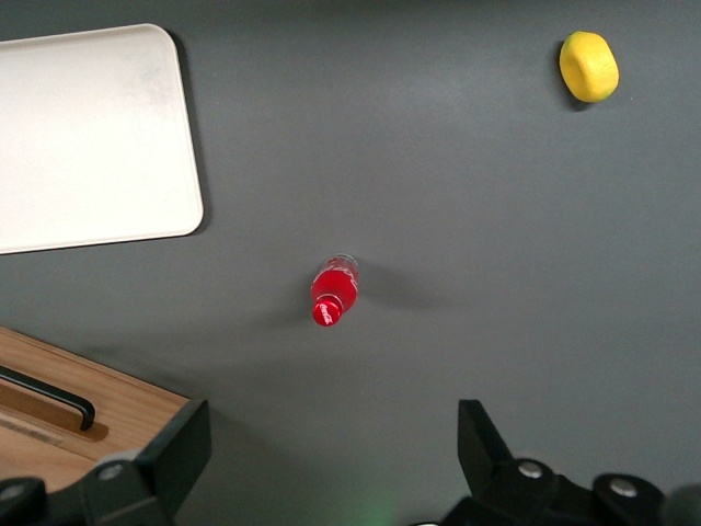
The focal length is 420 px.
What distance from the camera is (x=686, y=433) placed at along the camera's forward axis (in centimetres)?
62.7

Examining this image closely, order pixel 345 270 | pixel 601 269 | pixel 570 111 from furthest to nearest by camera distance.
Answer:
pixel 601 269
pixel 570 111
pixel 345 270

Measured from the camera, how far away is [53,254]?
0.59m

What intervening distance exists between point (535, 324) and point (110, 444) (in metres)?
0.57

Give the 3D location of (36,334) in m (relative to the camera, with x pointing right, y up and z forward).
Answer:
(-0.472, -0.105, 0.619)

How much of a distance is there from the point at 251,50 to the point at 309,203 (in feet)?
0.67

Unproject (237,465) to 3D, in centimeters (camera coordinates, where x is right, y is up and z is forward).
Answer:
(-18.5, -31.5, 65.5)

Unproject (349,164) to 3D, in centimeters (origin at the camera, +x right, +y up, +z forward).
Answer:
(-0.7, 13.1, 55.9)

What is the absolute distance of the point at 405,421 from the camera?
63.1cm

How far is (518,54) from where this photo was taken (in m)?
0.53

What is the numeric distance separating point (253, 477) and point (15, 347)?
1.298ft

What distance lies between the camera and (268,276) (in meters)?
0.59

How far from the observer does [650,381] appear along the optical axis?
611mm

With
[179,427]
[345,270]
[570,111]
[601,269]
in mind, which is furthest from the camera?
[601,269]

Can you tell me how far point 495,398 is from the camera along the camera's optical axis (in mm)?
621

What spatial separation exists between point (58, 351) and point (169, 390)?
172mm

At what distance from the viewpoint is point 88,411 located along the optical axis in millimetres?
515

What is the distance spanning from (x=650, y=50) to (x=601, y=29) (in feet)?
0.22

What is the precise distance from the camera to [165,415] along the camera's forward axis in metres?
0.59

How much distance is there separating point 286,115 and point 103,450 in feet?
1.53

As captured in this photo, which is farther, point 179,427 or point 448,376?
point 448,376

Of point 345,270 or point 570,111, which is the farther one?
point 570,111

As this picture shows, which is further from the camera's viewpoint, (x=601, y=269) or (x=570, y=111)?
(x=601, y=269)
